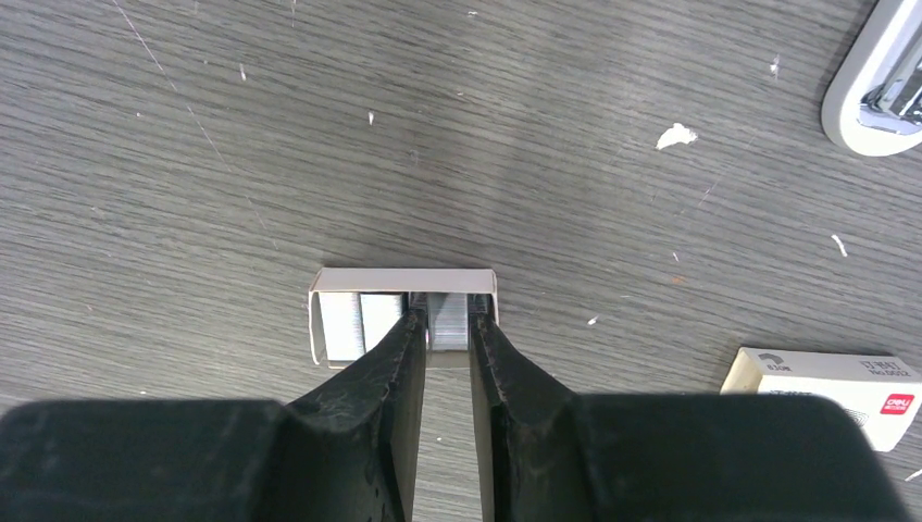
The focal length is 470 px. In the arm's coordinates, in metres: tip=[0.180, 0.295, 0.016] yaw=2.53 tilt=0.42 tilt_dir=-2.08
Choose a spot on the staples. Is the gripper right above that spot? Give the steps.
Staples: pixel (448, 322)
Going straight down, the gripper lands at: (446, 322)
Error right in the image ≈ 0.001 m
Error up in the image ≈ 0.000 m
Image right, in the arm's axes = (cos(yaw), sin(yaw)) = (cos(2.53), sin(2.53)) = (-0.819, 0.574)
Image up, in the arm's axes = (-sin(yaw), cos(yaw)) = (-0.574, -0.819)
Move = error right × image right + error up × image up = 0.001 × (-0.819, 0.574) + 0.000 × (-0.574, -0.819) = (-0.001, 0.001) m
Target = tip + move = (0.180, 0.295) + (-0.001, 0.001) = (0.179, 0.296) m
Distance to move = √((-0.001)² + 0.001²) = 0.001 m
Lined up (within 0.02 m)? 0.001 < 0.02, so yes
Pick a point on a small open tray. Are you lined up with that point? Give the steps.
Small open tray: pixel (402, 280)
Going straight down, the gripper lands at: (446, 322)
Error right in the image ≈ -0.013 m
Error up in the image ≈ 0.014 m
Image right, in the arm's axes = (cos(yaw), sin(yaw)) = (cos(2.53), sin(2.53)) = (-0.819, 0.574)
Image up, in the arm's axes = (-sin(yaw), cos(yaw)) = (-0.574, -0.819)
Move = error right × image right + error up × image up = -0.013 × (-0.819, 0.574) + 0.014 × (-0.574, -0.819) = (0.003, -0.019) m
Target = tip + move = (0.180, 0.295) + (0.003, -0.019) = (0.183, 0.276) m
Distance to move = √(0.003² + (-0.019)²) = 0.019 m
Lined up (within 0.02 m)? 0.019 < 0.02, so yes
